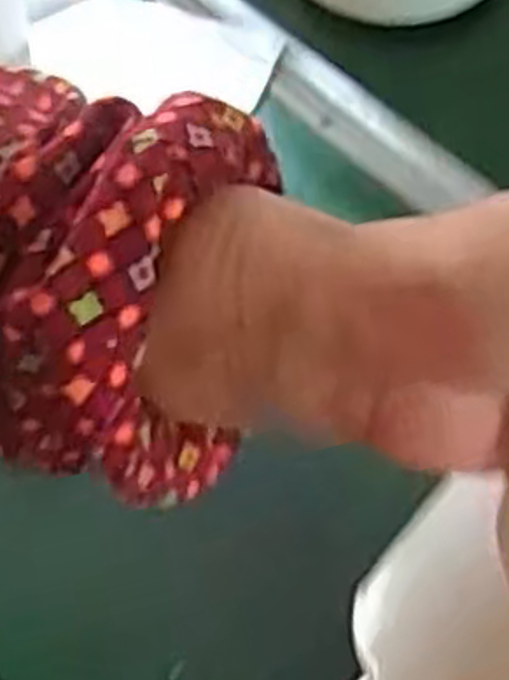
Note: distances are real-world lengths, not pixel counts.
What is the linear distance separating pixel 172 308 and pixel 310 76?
17.51 inches

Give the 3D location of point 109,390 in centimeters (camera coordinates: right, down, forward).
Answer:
(-3.5, 1.2, 29.0)

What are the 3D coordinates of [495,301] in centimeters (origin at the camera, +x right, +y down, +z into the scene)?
(5.8, -0.9, 27.5)

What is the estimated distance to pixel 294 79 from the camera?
0.722 meters

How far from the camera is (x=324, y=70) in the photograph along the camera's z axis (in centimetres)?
72.5

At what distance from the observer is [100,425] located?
0.296 metres

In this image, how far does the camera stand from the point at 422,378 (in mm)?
286

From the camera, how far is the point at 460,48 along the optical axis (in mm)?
795

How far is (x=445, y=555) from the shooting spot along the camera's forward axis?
0.390 m

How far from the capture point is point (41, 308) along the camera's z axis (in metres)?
0.281

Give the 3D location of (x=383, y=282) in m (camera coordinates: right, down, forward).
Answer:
(0.032, -0.014, 0.283)

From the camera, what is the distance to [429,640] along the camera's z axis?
0.381m

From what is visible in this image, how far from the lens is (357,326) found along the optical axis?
0.287 metres

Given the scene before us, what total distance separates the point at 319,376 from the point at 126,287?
0.054 meters
